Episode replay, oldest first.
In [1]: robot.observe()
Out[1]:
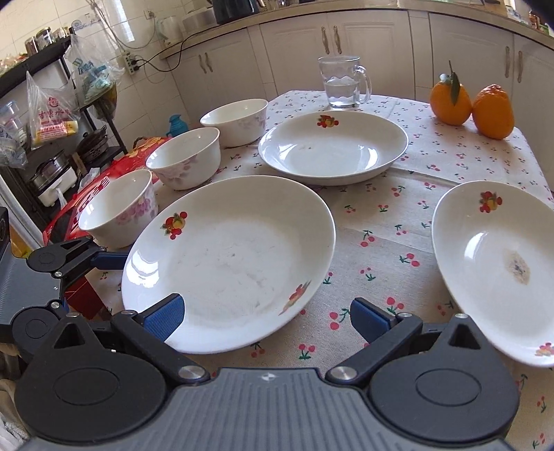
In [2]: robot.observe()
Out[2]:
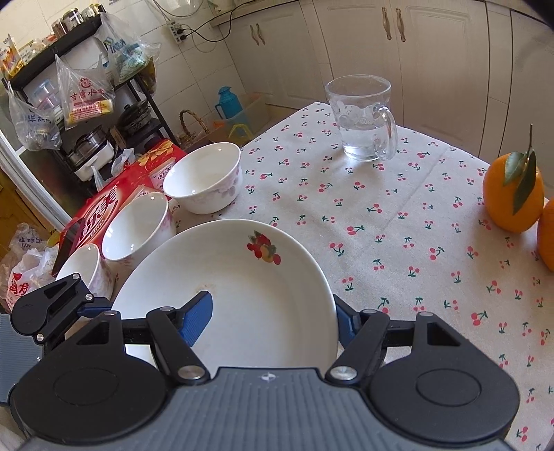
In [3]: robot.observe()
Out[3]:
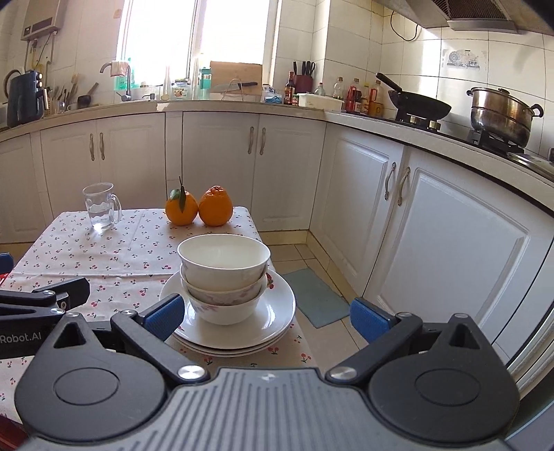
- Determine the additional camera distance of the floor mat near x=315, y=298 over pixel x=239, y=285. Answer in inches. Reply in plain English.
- 36.7in.
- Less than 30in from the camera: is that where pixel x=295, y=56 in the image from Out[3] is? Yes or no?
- No
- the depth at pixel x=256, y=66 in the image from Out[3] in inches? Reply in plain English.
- It's roughly 56.7in from the lens.
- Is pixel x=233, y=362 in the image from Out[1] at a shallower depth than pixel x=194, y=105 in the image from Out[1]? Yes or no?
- Yes
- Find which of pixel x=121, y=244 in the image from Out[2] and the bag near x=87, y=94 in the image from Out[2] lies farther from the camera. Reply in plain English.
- The bag near x=87, y=94 in the image from Out[2] lies farther out.
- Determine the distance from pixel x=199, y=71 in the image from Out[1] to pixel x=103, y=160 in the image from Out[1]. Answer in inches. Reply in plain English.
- approx 33.4in
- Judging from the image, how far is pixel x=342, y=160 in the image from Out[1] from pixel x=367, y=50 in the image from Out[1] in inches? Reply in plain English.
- Around 37.9in, point to point.
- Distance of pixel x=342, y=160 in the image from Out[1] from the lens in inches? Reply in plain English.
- 11.8in.
